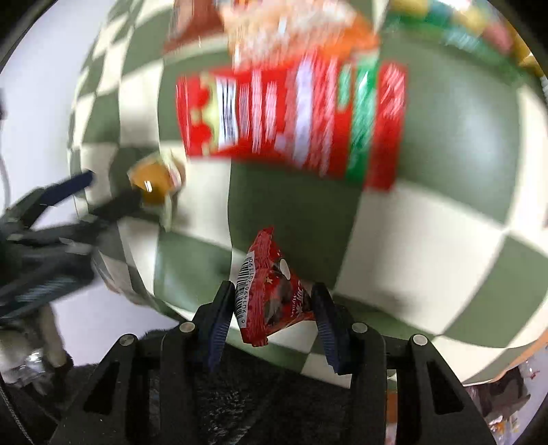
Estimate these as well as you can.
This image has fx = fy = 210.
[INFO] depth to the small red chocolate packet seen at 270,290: 10.0 centimeters
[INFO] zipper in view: no
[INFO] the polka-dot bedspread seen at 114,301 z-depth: not found
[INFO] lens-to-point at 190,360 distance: 6.2 centimeters
